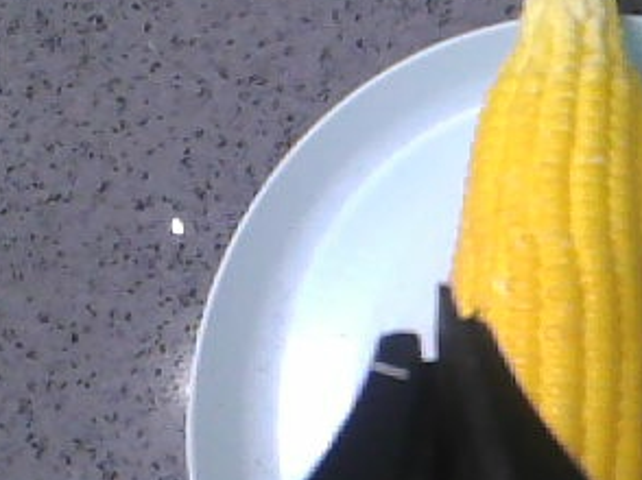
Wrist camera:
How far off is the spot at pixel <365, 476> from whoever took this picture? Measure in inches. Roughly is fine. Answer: About 3 in
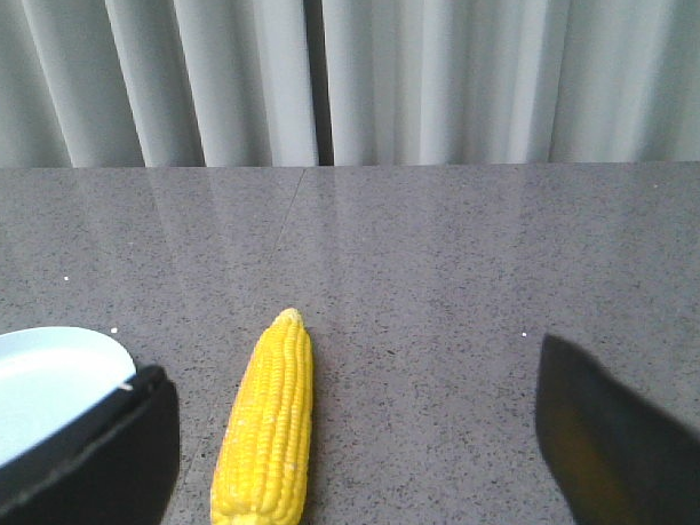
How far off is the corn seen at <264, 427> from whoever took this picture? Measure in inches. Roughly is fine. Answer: About 13 in
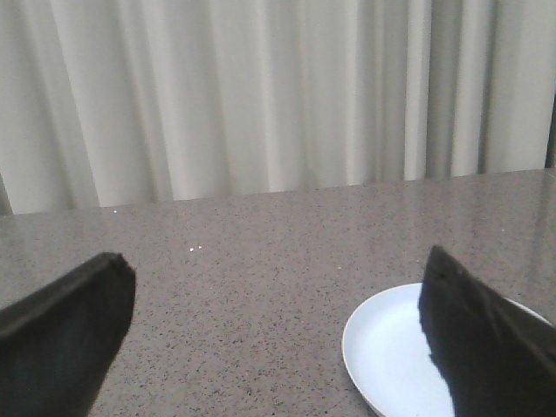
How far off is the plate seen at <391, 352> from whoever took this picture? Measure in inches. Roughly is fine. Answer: About 15 in
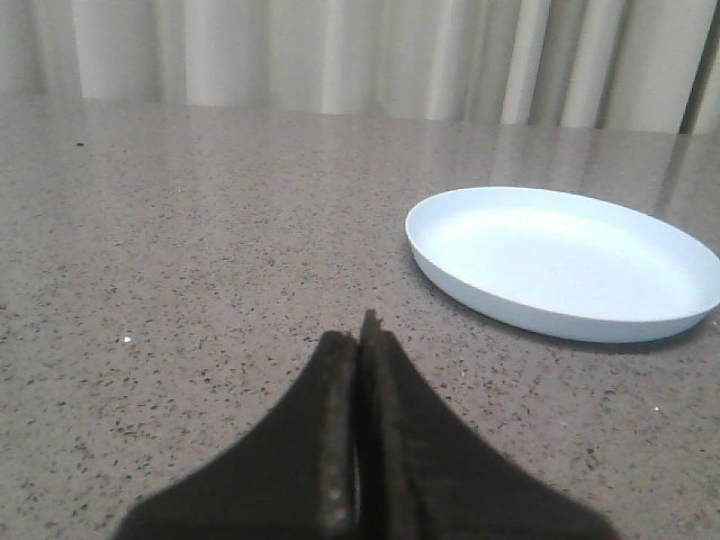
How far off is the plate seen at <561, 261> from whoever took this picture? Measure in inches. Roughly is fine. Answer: About 14 in
